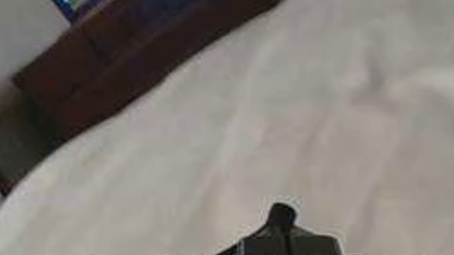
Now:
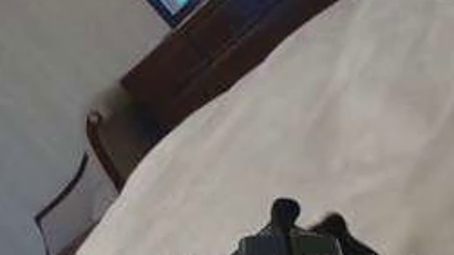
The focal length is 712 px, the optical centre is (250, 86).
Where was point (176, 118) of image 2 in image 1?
[68, 119]
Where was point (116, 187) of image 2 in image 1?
[0, 188]
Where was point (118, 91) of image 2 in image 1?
[9, 88]
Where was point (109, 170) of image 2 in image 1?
out of view
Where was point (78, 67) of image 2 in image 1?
out of view
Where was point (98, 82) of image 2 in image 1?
out of view
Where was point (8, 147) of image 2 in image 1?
out of view
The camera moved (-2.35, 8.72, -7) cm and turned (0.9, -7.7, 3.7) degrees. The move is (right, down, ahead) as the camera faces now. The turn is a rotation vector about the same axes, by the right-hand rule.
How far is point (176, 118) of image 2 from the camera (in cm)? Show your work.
Same point in image 1: (68, 119)
Lens distortion: small
Corrected for the turn = (68, 119) rotated by (-0.9, 7.7, -3.7) degrees = (170, 138)
Parallax in y = 138 - 118 = 20 px
Pixels from centre = 138 - 86 = 52 px
Depth = (focal length * move down - pixels from centre * move ahead) / parallax = (712 * 8.72 - 52 * (-7)) / 20 = (6208.64 - (-364)) / 20 = 6572.64 / 20 = 328.6 cm
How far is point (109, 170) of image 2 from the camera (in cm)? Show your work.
Same point in image 1: out of view, so can't triangulate
Depth by eye: about 315.6 cm
